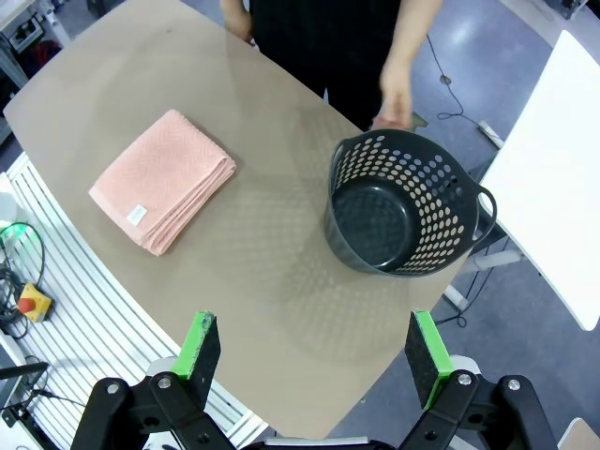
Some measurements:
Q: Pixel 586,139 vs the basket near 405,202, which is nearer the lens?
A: basket near 405,202
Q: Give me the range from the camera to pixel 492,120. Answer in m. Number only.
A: 1.930
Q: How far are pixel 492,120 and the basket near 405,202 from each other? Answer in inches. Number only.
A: 69.7
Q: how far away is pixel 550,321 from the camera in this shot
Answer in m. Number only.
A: 1.678
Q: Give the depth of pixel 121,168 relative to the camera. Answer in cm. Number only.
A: 60.8
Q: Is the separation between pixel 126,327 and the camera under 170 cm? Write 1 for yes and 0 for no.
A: 1
